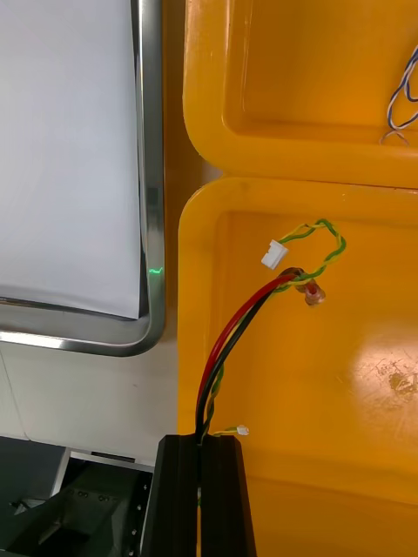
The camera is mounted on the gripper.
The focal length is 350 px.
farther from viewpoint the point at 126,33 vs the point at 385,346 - The point at 385,346.
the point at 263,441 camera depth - 29.7 cm.
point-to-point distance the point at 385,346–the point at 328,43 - 19.1 cm.
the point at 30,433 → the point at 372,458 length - 32.8 cm.
